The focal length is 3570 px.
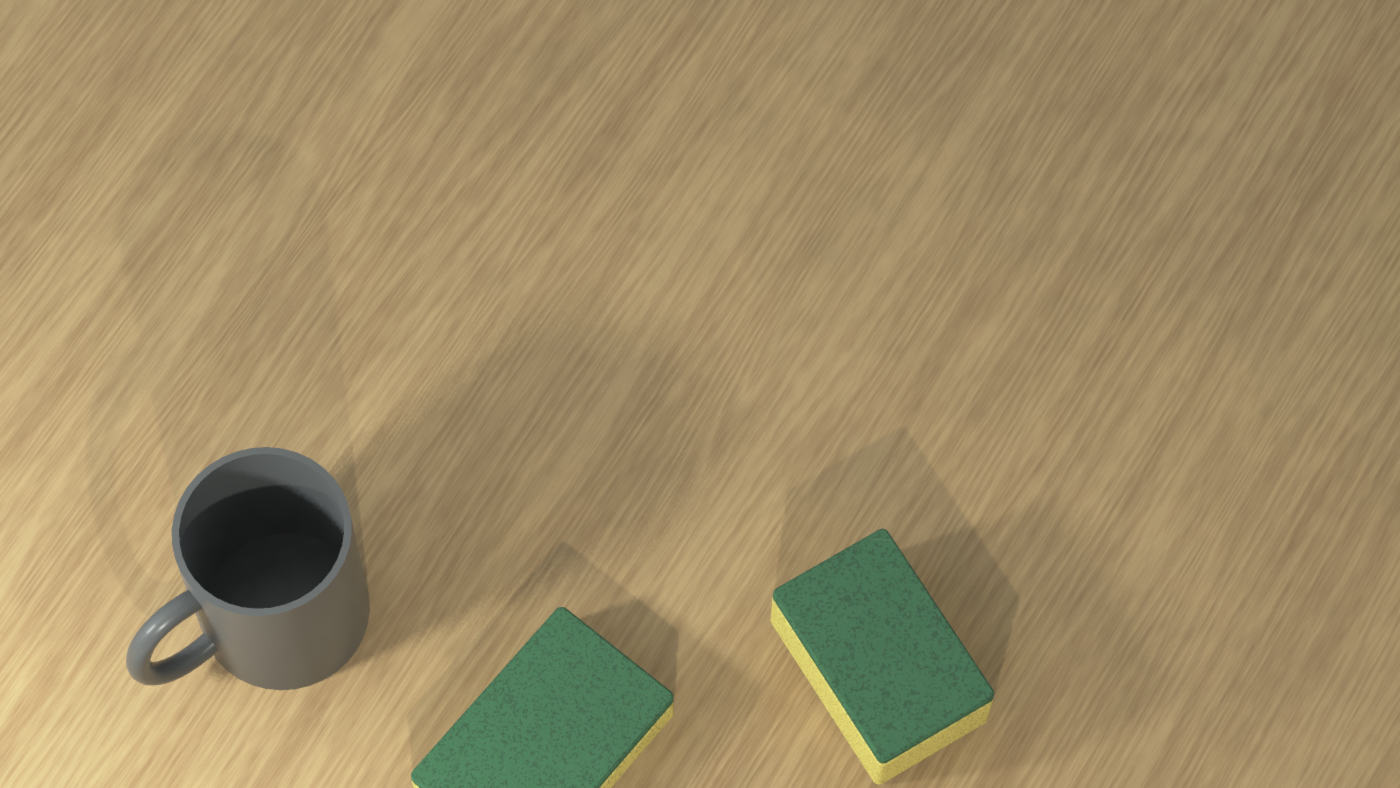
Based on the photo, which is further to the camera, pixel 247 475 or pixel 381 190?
pixel 381 190

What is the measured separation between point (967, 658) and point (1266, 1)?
14.35 inches

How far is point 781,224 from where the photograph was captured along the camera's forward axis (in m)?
1.59

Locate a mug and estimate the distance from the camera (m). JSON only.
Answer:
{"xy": [259, 559], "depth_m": 1.527}

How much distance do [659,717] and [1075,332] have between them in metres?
0.26

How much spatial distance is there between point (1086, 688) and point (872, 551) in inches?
4.34

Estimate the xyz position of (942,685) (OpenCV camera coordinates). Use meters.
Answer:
(0.100, 0.120, 1.474)

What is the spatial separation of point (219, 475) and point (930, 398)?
31.9 cm

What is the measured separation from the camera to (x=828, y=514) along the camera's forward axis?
154.2 centimetres

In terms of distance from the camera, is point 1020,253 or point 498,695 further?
point 1020,253

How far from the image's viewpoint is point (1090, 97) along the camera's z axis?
1620mm

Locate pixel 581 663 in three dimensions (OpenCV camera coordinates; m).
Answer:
(-0.049, 0.112, 1.488)

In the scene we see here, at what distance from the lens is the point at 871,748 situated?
1.47 metres

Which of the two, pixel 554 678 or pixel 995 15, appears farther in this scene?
pixel 995 15

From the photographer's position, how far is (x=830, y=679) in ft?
4.84

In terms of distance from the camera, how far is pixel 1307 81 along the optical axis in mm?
1625

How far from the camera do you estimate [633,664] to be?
1.49 m

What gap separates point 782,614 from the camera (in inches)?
58.77
